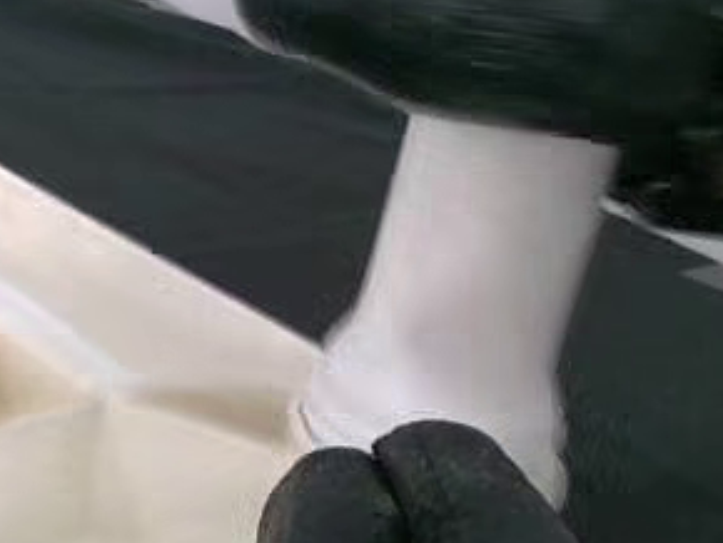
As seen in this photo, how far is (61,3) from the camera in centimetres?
77.3

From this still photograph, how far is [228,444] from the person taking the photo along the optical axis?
15.3cm

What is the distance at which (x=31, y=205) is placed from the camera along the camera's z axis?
23.6 cm

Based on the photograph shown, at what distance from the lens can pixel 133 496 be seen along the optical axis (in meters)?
0.159

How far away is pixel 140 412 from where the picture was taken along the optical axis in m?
0.156

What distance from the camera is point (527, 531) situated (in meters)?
0.073

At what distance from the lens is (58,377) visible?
167mm
